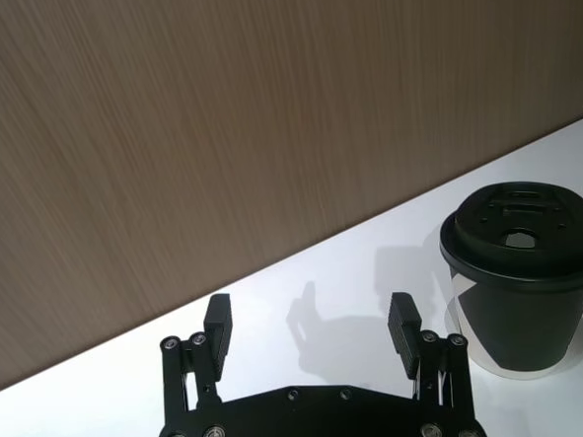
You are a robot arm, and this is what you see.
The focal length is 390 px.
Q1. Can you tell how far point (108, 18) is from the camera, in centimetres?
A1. Around 27.4 centimetres.

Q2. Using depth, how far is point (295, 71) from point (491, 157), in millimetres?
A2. Approximately 325 millimetres.

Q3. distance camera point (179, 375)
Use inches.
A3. Looks like 5.6 inches.

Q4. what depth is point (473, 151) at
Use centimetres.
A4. About 50.3 centimetres.

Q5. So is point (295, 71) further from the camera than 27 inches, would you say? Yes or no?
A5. no

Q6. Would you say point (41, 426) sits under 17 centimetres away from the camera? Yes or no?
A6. no

